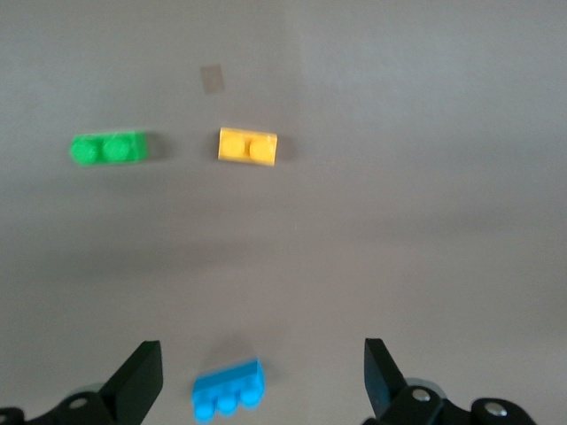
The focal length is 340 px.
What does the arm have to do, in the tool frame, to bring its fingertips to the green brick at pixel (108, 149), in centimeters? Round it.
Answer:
left by 17 centimeters, then up by 11 centimeters, then forward by 20 centimeters
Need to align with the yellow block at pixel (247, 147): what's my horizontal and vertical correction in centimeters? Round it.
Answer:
left by 3 centimeters, then up by 12 centimeters
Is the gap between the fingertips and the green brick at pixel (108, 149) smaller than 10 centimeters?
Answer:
no
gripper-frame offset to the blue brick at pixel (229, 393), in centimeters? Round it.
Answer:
left by 6 centimeters, then down by 20 centimeters, then forward by 27 centimeters
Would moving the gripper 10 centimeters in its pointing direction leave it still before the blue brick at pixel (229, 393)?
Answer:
yes
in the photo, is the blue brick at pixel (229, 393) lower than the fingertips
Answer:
yes
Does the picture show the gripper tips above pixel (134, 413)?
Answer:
yes
